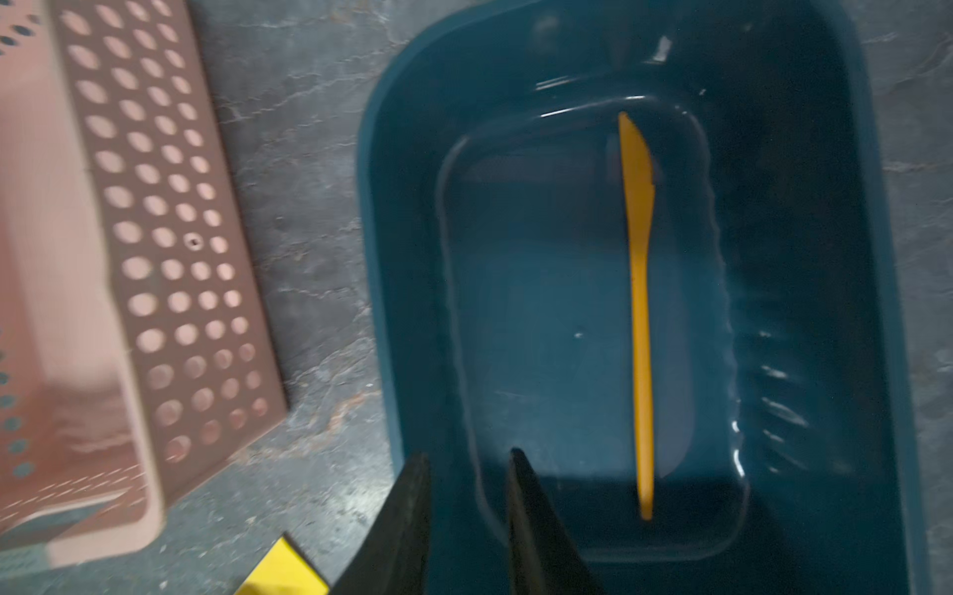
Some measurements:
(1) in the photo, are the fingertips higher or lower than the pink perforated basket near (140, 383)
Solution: lower
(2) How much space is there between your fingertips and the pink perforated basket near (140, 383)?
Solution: 13.5cm
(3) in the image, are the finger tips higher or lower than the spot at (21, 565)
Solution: higher
